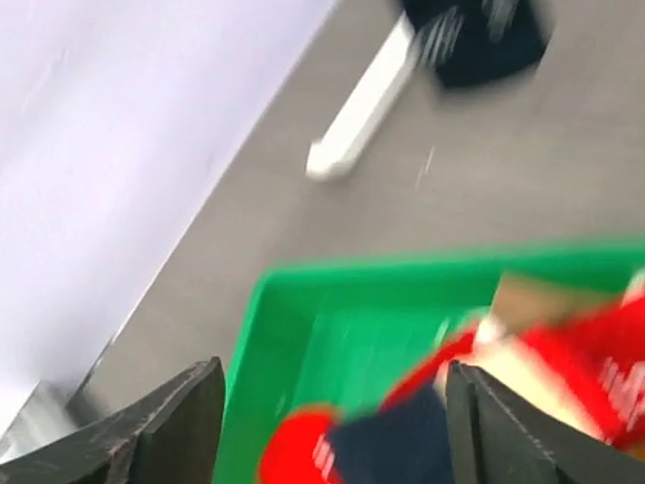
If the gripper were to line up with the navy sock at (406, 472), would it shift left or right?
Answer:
right
